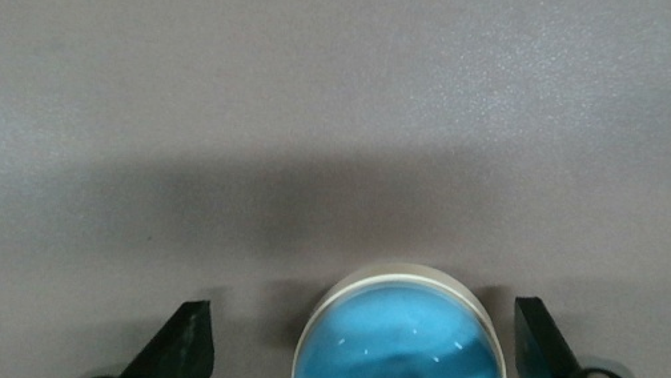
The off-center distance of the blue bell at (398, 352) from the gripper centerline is 1.1 cm right.
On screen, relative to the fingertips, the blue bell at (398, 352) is lower.
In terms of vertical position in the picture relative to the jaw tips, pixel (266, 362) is further down.
